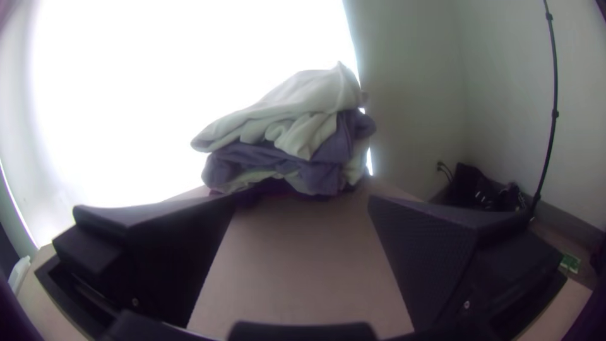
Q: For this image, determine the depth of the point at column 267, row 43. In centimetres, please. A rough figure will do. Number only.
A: 67
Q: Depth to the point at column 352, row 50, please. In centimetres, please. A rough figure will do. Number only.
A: 78
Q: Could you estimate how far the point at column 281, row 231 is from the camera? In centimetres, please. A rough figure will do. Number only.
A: 30
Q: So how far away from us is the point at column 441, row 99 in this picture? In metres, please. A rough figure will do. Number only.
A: 1.06
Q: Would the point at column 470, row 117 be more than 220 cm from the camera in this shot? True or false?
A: False
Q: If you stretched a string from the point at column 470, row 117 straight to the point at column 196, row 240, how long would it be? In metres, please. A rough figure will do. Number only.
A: 1.68
